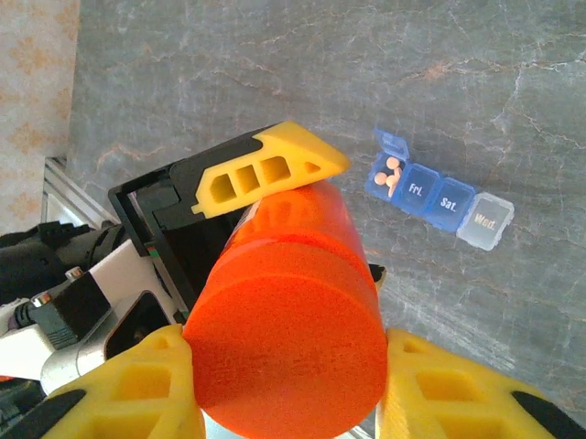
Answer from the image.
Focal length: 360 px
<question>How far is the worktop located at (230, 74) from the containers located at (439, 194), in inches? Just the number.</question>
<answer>10.5</answer>
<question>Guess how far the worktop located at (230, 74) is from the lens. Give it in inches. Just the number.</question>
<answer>16.0</answer>
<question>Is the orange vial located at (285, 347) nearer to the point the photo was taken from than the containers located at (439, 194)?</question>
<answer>yep</answer>
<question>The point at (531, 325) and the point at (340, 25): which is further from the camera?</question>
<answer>point at (340, 25)</answer>
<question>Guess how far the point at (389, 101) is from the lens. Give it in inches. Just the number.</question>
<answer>12.4</answer>
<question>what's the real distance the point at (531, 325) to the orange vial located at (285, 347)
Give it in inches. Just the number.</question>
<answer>11.3</answer>
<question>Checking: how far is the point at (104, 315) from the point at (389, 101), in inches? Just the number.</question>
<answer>11.0</answer>
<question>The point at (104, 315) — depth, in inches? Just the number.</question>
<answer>4.9</answer>
